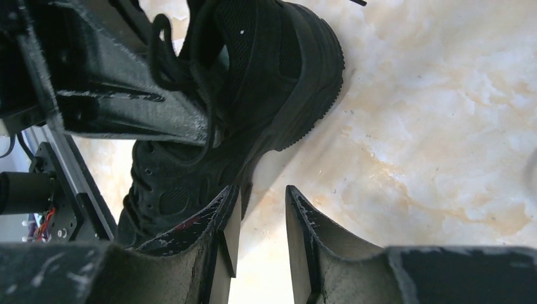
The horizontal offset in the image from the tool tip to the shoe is 0.3 inches right.
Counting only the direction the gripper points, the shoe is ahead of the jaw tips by 2.3 inches.
